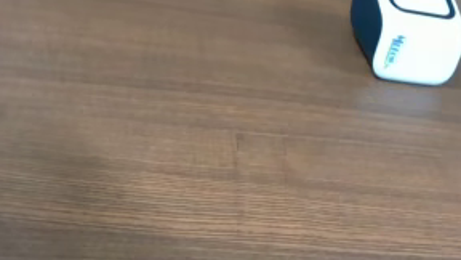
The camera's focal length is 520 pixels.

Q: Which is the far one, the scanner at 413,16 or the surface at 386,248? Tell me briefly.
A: Farther: the scanner at 413,16
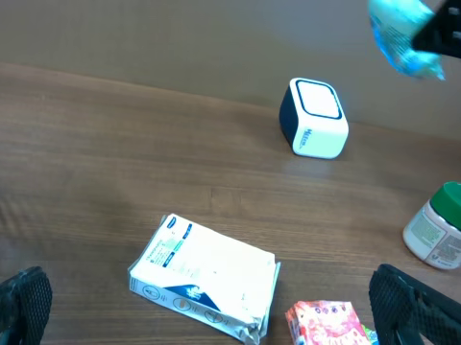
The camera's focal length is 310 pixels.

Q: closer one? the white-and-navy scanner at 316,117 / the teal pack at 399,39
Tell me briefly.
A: the teal pack
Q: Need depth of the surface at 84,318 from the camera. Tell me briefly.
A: Around 0.227m.
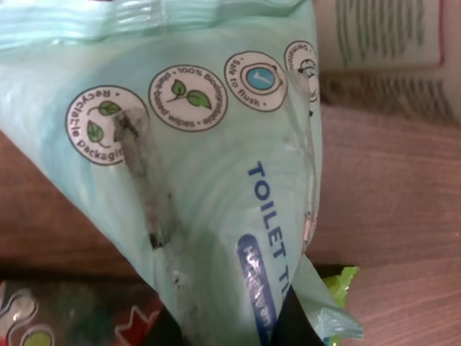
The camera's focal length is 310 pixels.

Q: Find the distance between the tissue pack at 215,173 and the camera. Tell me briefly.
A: About 0.067m.
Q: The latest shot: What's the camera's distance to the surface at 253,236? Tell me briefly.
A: The depth is 0.066m.
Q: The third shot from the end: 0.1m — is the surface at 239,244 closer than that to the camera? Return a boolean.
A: False
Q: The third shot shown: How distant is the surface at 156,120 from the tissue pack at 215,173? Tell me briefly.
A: 0.017m or so.
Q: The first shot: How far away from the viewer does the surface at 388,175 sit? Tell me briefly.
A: The camera is 0.392m from the surface at 388,175.
